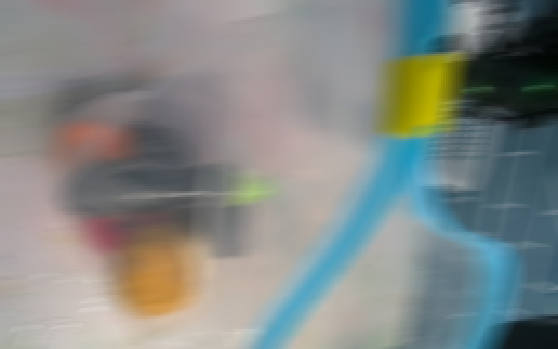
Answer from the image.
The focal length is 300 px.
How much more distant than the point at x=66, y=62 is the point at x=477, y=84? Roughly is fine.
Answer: around 14cm
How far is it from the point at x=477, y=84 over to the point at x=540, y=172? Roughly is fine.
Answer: around 31cm
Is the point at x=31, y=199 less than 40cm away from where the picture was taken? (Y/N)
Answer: Y
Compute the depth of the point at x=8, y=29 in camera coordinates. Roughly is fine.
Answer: around 25cm
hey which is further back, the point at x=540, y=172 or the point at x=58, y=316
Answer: the point at x=540, y=172
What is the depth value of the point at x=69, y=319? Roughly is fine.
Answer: around 28cm
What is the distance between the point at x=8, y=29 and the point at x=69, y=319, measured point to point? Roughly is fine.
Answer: around 26cm
